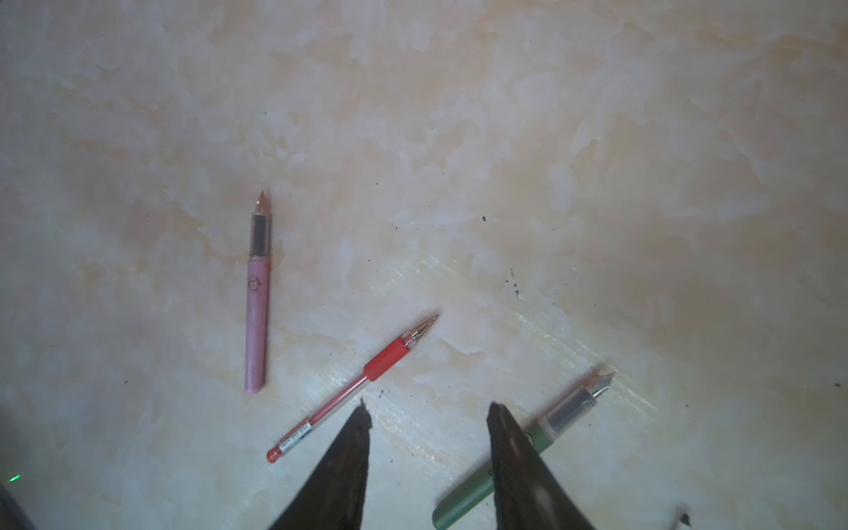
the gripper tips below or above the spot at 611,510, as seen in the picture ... above
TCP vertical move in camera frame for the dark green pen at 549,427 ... down
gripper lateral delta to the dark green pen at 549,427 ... right by 65 mm
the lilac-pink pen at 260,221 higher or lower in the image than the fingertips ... higher
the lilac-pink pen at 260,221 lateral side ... left
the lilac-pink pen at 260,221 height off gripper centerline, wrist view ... up by 15 mm
